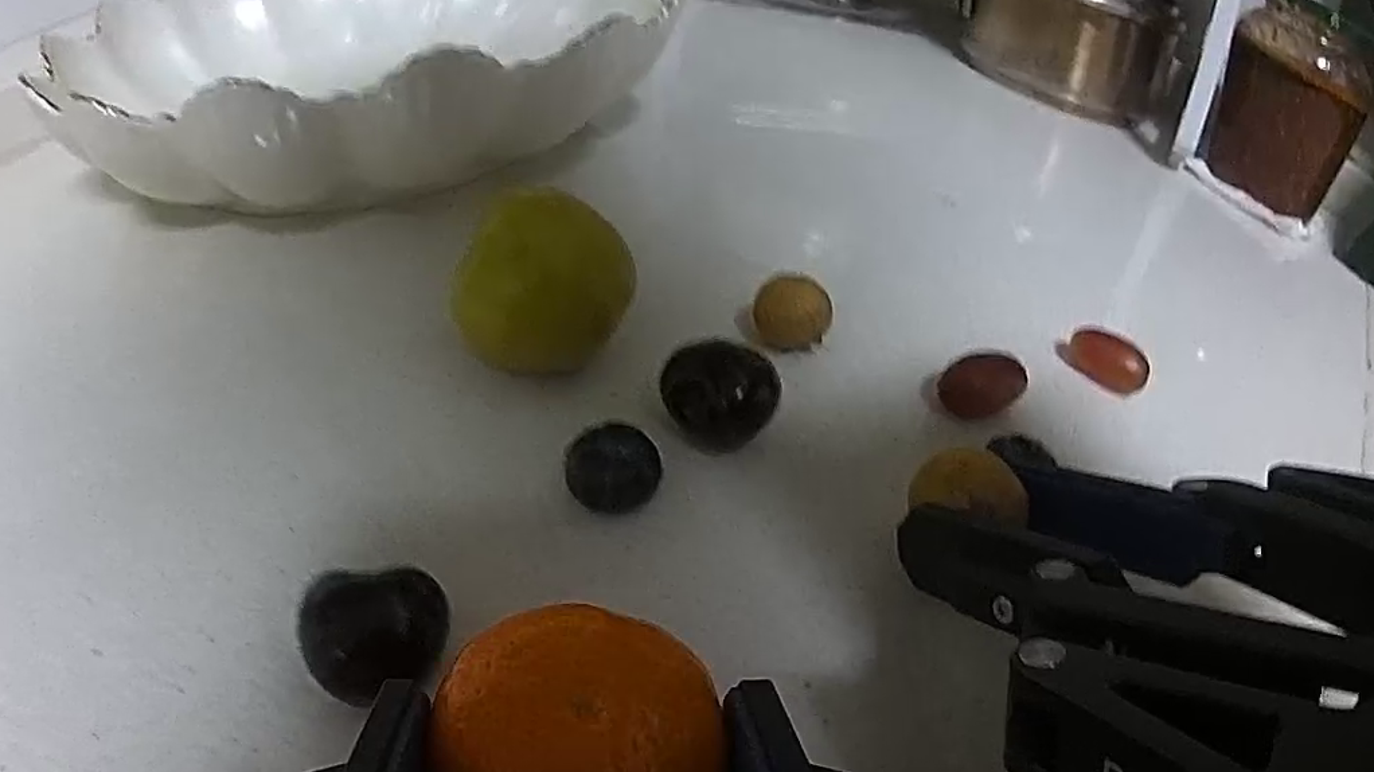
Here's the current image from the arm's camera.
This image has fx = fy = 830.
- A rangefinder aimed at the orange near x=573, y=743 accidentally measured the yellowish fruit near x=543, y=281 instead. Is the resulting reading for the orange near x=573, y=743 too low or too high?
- Too high
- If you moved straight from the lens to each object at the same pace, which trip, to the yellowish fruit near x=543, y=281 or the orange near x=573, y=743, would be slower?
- The yellowish fruit
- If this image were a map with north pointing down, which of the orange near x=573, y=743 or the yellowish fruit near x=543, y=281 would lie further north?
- The orange
